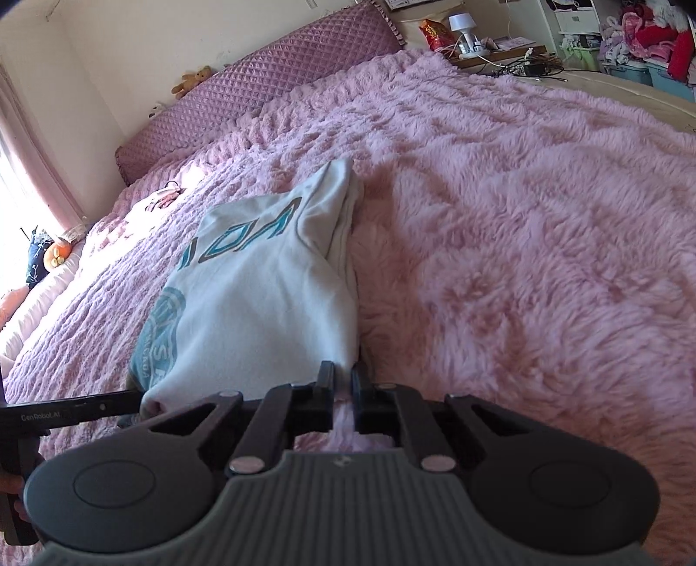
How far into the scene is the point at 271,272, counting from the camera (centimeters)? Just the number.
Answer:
22.0
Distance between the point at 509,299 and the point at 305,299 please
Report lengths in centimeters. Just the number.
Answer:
10.1
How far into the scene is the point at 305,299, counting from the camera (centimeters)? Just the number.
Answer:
15.8
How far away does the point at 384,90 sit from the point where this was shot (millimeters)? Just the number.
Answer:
994
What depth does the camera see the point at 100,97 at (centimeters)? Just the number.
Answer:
163.8
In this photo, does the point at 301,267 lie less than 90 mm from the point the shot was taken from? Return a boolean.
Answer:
false
